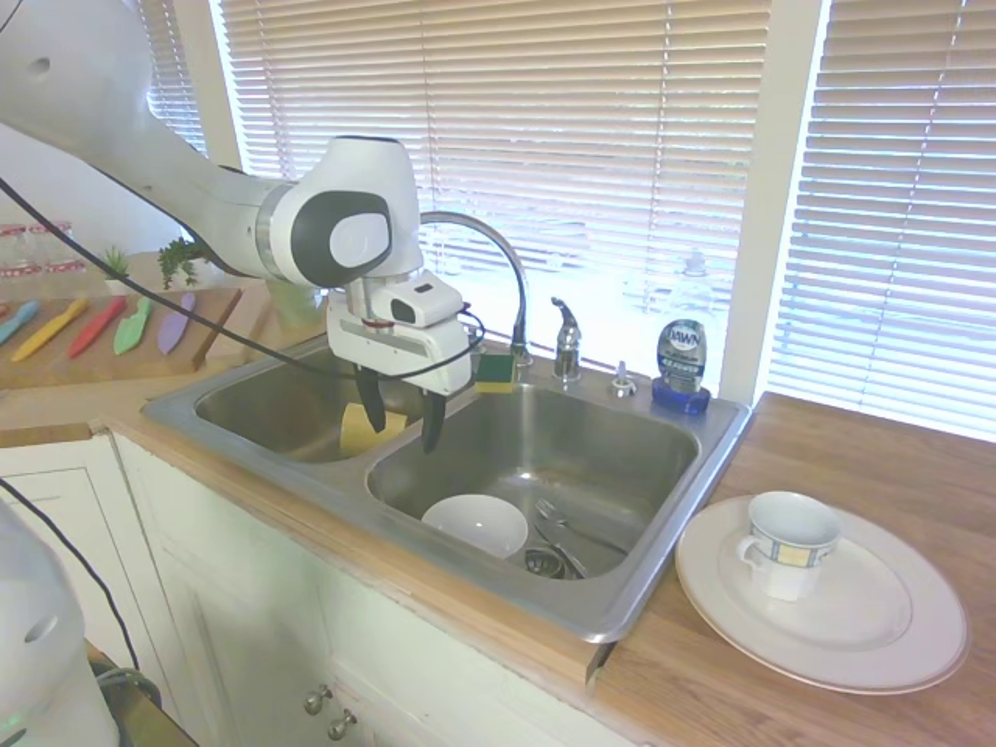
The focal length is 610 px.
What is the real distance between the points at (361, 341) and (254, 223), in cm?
19.9
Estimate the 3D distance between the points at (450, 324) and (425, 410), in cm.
11.0
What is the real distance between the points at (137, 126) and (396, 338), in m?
0.321
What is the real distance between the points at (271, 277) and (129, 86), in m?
0.217
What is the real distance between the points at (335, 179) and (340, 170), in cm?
1.4
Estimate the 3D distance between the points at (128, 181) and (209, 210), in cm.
7.5
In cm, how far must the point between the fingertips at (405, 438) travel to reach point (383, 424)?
4.0
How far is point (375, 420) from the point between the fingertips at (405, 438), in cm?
4.4
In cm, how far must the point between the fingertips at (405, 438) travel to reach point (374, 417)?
4.7
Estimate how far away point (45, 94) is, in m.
0.339
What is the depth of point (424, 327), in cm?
60.5
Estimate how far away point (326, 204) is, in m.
0.520
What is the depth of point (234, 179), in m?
0.571
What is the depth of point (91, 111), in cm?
35.7
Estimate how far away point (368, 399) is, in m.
0.752
